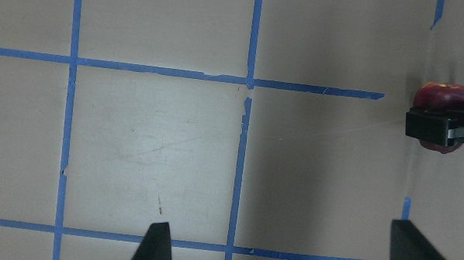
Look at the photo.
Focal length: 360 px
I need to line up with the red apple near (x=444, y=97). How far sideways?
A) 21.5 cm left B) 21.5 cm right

B

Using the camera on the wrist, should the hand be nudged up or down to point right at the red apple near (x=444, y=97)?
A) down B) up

B

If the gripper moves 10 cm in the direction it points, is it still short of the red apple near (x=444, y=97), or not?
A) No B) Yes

B

